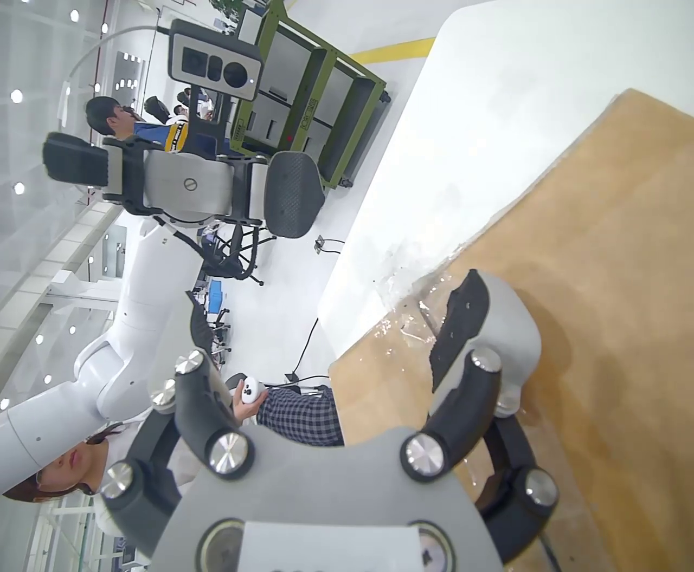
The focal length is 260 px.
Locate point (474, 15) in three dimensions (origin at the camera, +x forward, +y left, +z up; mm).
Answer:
(310, -187, 347)

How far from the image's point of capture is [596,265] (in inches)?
3.09

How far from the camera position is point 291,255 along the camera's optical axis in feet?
7.724

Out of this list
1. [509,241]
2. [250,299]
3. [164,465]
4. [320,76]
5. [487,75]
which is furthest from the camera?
[250,299]

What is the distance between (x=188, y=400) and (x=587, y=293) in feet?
0.422

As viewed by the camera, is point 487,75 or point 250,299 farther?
point 250,299

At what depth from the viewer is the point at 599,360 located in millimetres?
76

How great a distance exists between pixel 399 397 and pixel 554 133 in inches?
11.15

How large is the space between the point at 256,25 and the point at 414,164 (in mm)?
1461

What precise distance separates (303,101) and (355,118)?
0.949 ft

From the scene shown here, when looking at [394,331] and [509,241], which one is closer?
[509,241]

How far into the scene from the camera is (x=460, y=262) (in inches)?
4.90

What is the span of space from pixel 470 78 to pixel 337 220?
1.461 m

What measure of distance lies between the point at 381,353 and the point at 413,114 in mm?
391

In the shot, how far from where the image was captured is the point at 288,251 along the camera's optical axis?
2426 millimetres

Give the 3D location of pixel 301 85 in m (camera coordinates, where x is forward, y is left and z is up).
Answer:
(1.326, 0.181, 0.995)

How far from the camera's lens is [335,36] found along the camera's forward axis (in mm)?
2181

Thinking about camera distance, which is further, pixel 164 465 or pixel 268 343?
pixel 268 343

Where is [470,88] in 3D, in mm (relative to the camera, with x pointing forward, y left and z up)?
(310, -173, 238)

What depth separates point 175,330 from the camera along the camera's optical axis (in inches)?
3.75

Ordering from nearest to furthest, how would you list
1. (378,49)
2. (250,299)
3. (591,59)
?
(591,59)
(378,49)
(250,299)

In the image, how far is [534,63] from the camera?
24.5 centimetres

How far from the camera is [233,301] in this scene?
12.538 feet
